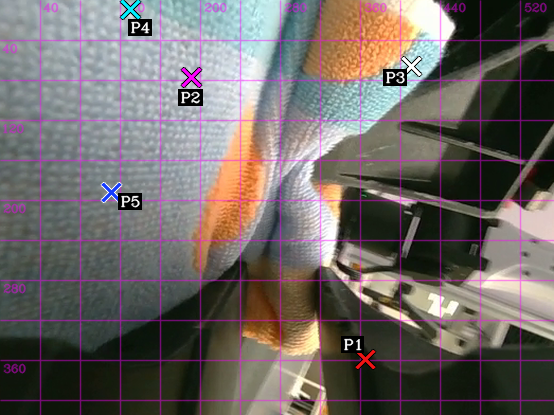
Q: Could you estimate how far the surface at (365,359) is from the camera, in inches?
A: 2.8 in
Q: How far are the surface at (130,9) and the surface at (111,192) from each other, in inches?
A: 1.2 in
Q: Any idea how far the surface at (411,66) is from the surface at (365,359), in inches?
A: 2.9 in
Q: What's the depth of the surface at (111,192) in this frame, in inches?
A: 2.9 in
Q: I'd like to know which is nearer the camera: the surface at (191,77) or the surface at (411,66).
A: the surface at (191,77)
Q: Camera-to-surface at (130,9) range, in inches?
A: 2.5 in
